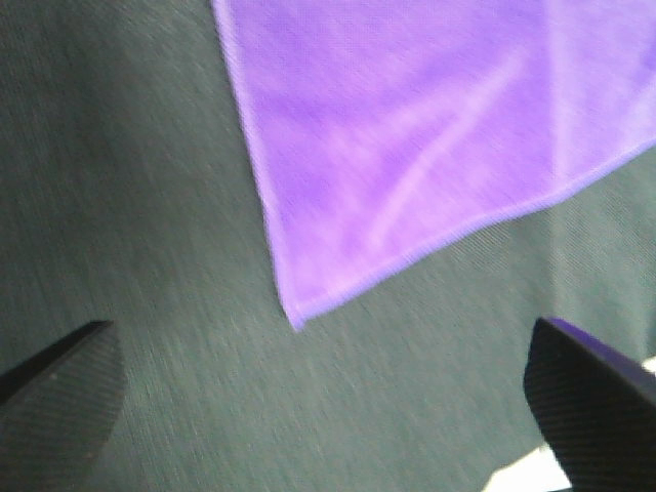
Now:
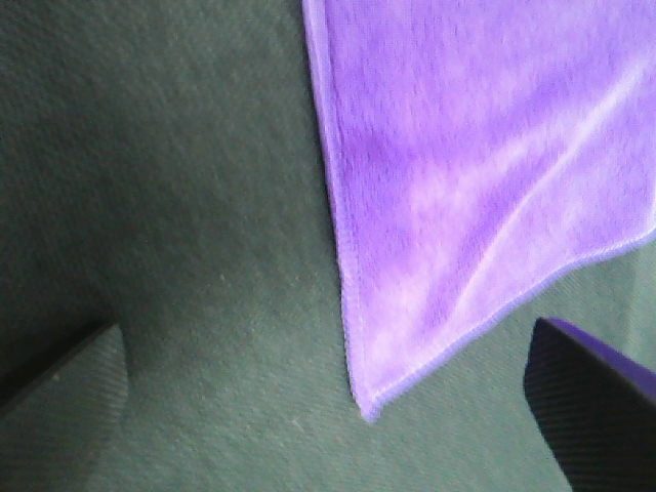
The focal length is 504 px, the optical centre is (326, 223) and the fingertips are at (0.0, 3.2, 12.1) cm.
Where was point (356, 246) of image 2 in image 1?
[273, 183]
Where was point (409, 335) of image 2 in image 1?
[327, 261]
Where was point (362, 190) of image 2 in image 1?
[273, 138]
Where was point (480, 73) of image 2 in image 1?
[368, 56]
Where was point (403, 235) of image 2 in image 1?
[313, 177]
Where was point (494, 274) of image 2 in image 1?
[403, 219]
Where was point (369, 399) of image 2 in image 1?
[295, 308]
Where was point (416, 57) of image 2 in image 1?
[311, 44]
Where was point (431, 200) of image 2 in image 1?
[334, 151]
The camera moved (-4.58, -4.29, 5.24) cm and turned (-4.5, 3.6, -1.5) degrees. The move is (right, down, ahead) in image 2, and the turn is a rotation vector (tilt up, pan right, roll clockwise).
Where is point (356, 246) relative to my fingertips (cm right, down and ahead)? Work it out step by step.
Match in image 1: (273, 183)
Lens distortion: small
Corrected for the turn = (273, 183) rotated by (4.5, -3.6, 1.5) degrees = (242, 140)
Shift in x = 242 − 356 = -114 px
Pixels from centre = 242 − 326 = -84 px
Depth = (focal length × move right − pixels from centre × move ahead) ÷ shift = (504 × (-4.58) − (-84) × 5.24) ÷ (-114) = (-2308.32 − (-440.16)) ÷ (-114) = -1868.16 ÷ (-114) = 16.4 cm
Right of the camera = (x − centre x) × depth ÷ focal length = (356 − 326) × 16.4 ÷ 504 = 1.0 cm
Down from the camera = (y − centre y) × depth ÷ focal length = (246 − 223) × 16.4 ÷ 504 = 0.7 cm
From the fingertips = (right, down, depth) − fingertips = (1.0, 0.7, 16.4) − (0.0, 3.2, 12.1) = (1.0, -2.5, 4.3) cm
Is that point where the fingertips would close? no
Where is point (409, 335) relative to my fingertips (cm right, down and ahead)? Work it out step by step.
Match in image 1: (327, 261)
Lens distortion: small
Corrected for the turn = (327, 261) rotated by (4.5, -3.6, 1.5) degrees = (295, 221)
Shift in x = 295 − 409 = -114 px
Pixels from centre = 295 − 326 = -31 px
Depth = (focal length × move right − pixels from centre × move ahead) ÷ shift = (504 × (-4.58) − (-31) × 5.24) ÷ (-114) = (-2308.32 − (-162.44)) ÷ (-114) = -2145.88 ÷ (-114) = 18.8 cm
Right of the camera = (x − centre x) × depth ÷ focal length = (409 − 326) × 18.8 ÷ 504 = 3.1 cm
Down from the camera = (y − centre y) × depth ÷ focal length = (335 − 223) × 18.8 ÷ 504 = 4.2 cm
From the fingertips = (right, down, depth) − fingertips = (3.1, 4.2, 18.8) − (0.0, 3.2, 12.1) = (3.1, 1.0, 6.7) cm
Is that point where the fingertips would close? no
